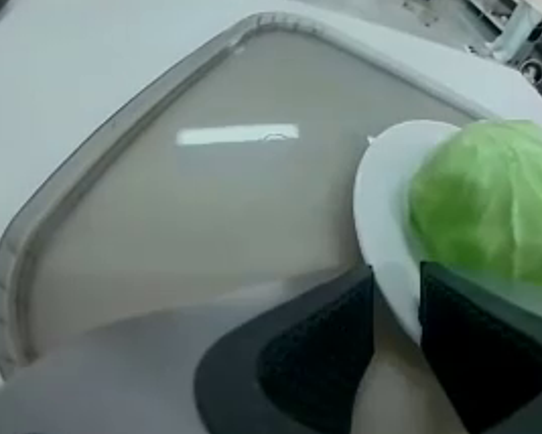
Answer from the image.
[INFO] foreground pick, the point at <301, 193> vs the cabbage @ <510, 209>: The cabbage @ <510, 209>
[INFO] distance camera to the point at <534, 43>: 1987 millimetres
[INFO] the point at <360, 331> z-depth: 103 millimetres
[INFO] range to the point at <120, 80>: 155 millimetres
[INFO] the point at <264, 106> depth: 165 millimetres
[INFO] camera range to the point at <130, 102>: 141 millimetres
